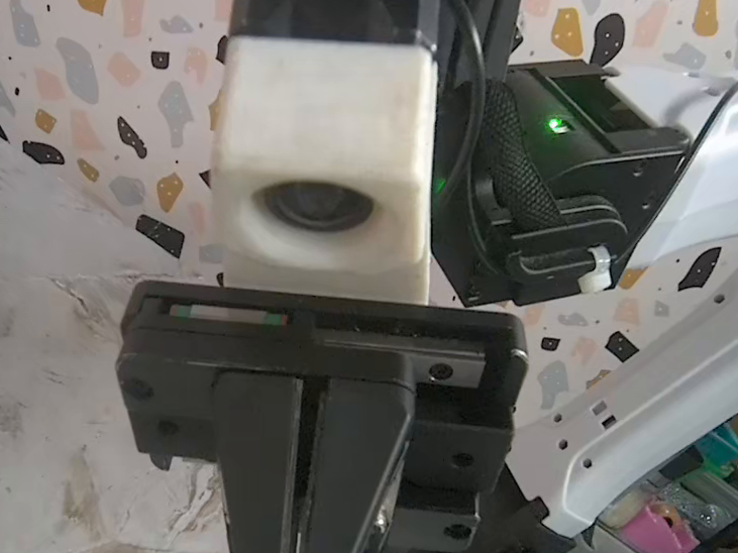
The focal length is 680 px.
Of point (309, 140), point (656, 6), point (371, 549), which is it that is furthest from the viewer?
point (656, 6)

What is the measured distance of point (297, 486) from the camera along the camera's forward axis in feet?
0.49

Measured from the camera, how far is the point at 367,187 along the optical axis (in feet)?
0.34

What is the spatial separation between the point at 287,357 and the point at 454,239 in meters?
0.11

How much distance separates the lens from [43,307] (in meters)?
0.51

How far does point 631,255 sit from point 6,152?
57.5cm

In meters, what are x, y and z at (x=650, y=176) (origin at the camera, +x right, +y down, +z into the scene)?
(0.097, -0.030, 0.266)

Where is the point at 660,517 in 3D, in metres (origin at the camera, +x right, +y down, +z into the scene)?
(0.367, 0.294, 0.894)

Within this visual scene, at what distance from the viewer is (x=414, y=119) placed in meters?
0.10

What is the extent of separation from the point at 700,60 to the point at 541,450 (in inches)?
15.78

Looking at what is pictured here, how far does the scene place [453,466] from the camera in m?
0.19

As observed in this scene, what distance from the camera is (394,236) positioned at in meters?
0.12

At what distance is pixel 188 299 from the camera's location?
6.71 inches

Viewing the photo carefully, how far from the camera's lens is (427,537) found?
192 millimetres

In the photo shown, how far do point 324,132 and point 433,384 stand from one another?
9.3cm

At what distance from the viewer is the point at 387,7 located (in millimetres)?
104

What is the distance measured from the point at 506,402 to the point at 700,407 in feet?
0.94

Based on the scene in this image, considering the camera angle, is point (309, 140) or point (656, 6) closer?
point (309, 140)

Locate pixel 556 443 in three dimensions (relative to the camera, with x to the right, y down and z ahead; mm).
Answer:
(117, 103, 444)

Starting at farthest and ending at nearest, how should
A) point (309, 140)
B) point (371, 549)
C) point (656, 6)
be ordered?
point (656, 6) → point (371, 549) → point (309, 140)

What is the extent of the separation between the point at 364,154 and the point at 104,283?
1.745ft

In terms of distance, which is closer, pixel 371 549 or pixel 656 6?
pixel 371 549
